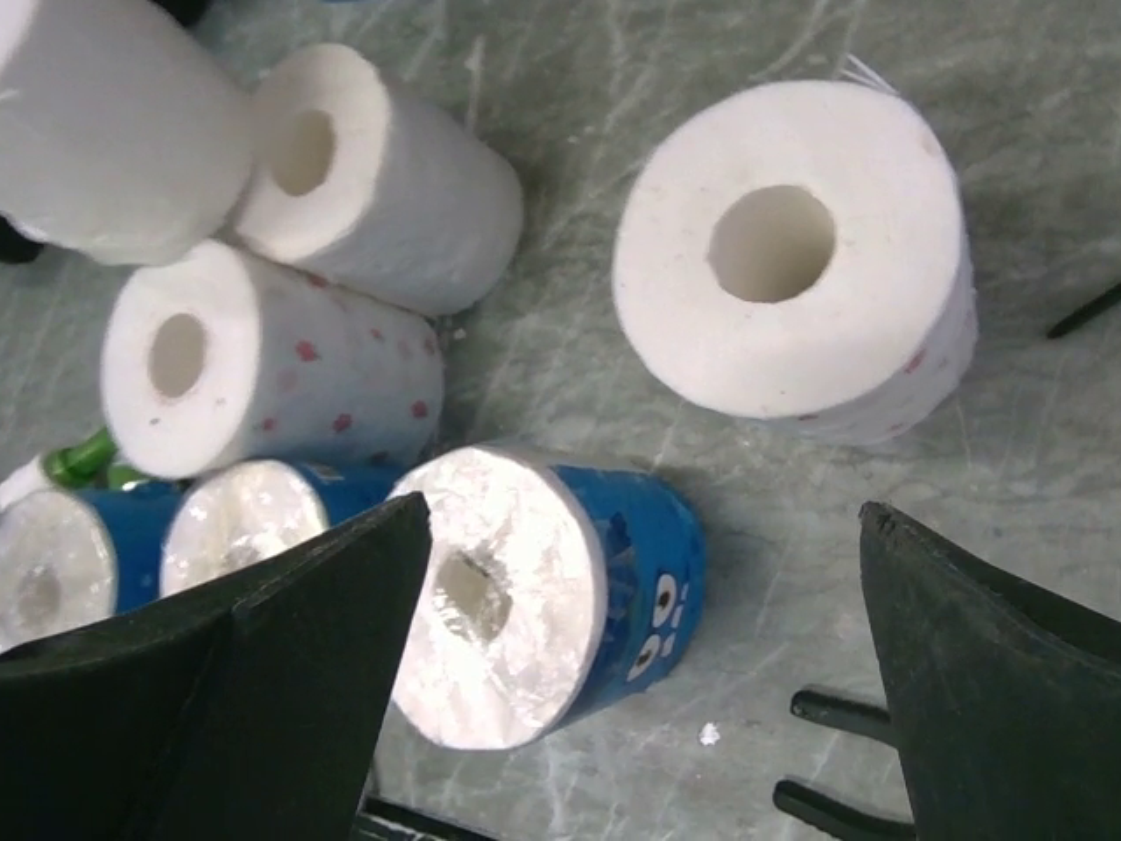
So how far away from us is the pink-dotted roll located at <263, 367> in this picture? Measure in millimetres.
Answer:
321 millimetres
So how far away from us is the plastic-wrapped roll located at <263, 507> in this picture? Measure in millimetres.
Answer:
324 millimetres
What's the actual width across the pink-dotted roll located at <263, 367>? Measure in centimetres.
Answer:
8.6 centimetres
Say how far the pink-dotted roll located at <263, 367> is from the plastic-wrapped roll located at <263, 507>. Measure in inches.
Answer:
2.4 inches
